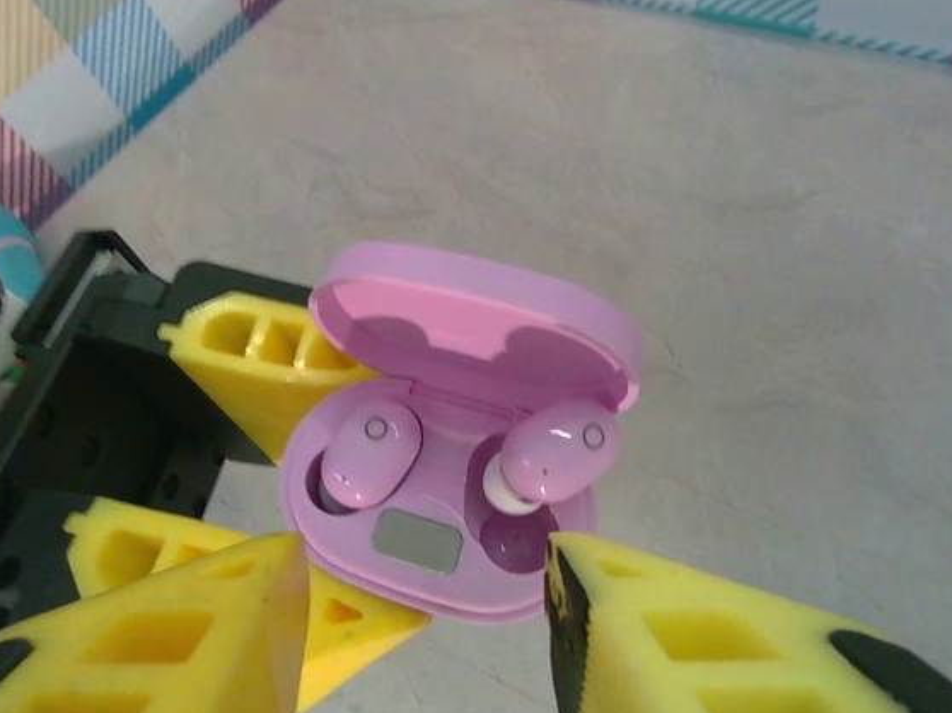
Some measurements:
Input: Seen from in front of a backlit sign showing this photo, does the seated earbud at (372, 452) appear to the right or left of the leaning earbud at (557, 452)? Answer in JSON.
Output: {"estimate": "left"}
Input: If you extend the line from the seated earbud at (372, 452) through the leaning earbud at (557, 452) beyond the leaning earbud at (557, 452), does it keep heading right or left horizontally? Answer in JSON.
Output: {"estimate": "right"}
